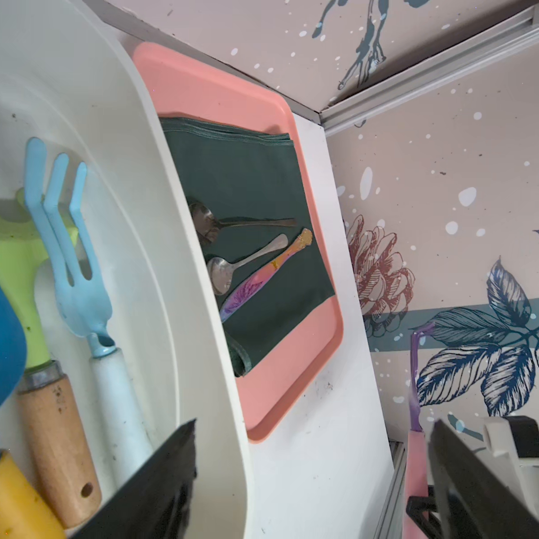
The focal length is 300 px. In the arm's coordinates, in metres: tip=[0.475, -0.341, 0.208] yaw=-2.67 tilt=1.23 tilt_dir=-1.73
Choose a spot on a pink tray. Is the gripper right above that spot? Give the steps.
Pink tray: at (191, 90)
Where the gripper would land: (70, 420)
Gap right in the picture ≈ 0.037 m
Gap up in the picture ≈ 0.293 m
Picture right, in the arm's axes = (cos(yaw), sin(yaw)) = (cos(-2.67), sin(-2.67)) = (-0.891, -0.454)
Picture up, in the arm's axes = (-sin(yaw), cos(yaw)) = (0.454, -0.891)
Move = gap right × picture right + gap up × picture up = 0.037 × (-0.891, -0.454) + 0.293 × (0.454, -0.891) = (0.100, -0.278) m
New position = tip + move = (0.475, -0.341) + (0.100, -0.278) = (0.575, -0.619) m
Length of the move = √(0.100² + (-0.278)²) = 0.295 m
Lined up (within 0.02 m)? 0.295 ≥ 0.02, so no
